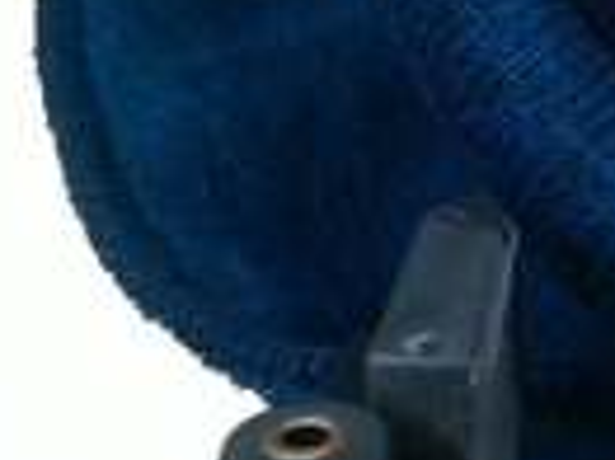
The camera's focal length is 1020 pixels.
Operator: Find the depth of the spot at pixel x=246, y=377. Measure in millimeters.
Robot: Roughly 137mm.
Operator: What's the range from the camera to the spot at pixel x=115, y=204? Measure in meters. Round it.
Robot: The spot at pixel x=115, y=204 sits about 0.16m away.
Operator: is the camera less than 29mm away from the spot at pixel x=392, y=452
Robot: no
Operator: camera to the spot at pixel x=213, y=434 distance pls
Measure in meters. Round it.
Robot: Depth: 0.16m.
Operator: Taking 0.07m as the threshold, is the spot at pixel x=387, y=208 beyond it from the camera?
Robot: yes
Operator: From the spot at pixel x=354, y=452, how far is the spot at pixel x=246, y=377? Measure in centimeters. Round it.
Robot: Estimated: 7cm.
